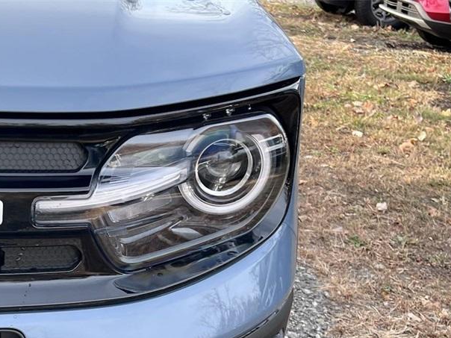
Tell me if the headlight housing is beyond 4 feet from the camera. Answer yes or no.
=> yes
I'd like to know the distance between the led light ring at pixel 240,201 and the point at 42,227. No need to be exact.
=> 1 foot
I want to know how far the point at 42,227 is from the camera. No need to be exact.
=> 5 feet
